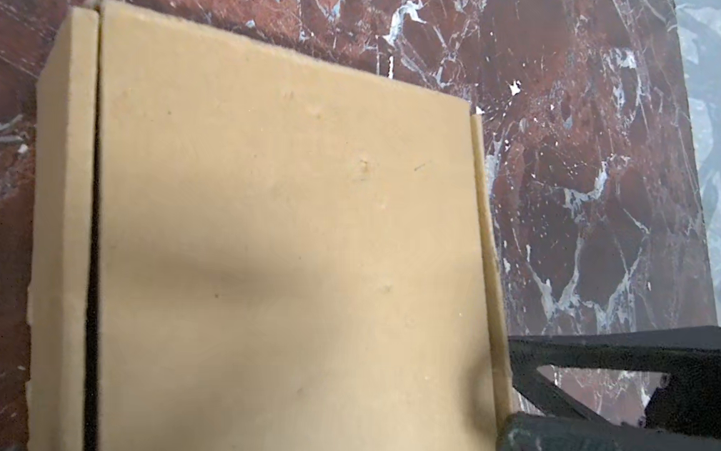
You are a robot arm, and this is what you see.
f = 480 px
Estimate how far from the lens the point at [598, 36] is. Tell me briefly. Around 0.46 m.
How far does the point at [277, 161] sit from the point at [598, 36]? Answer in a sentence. My estimate is 0.42 m.
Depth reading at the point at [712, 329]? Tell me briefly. Estimated at 0.21 m.
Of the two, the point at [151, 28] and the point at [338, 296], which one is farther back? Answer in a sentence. The point at [338, 296], it's more distant.
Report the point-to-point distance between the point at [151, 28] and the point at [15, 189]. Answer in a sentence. The distance is about 0.06 m.
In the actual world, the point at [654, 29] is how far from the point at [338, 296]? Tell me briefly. Just about 0.58 m.
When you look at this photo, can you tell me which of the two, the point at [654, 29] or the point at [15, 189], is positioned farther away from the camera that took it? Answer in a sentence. That would be the point at [654, 29].
